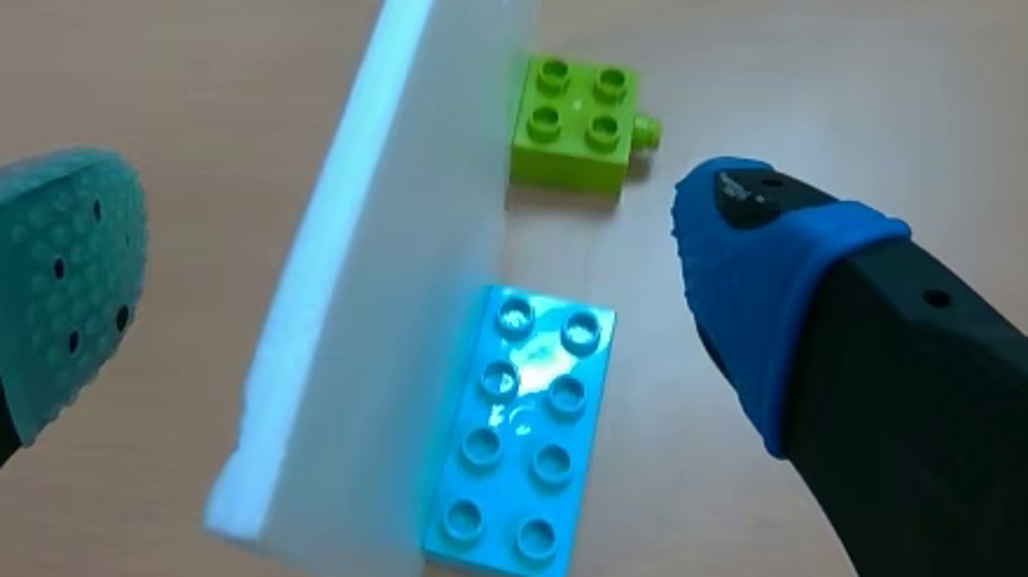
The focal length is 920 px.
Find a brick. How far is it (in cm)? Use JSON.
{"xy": [524, 435], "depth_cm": 20.8}
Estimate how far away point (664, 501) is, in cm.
22.3
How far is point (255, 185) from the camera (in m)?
0.274
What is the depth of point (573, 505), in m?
0.201
